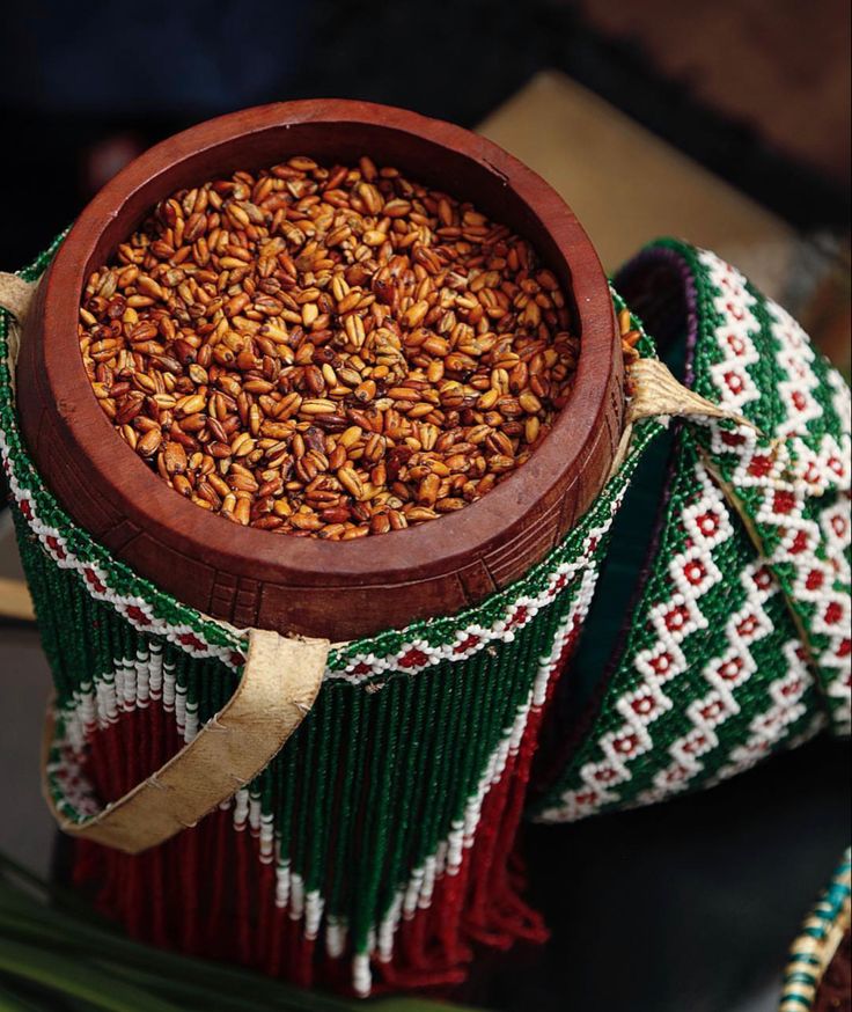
From the image, the width of the wooden container rim is estimated at 0.12 meters.
From the image, the width of the wooden bowl is estimated at 0.13 meters.
Measured in 3D, the distance from the wooden bowl near (x=314, y=563) to the leather strap loop near (x=211, y=748) is 0.05 meters.
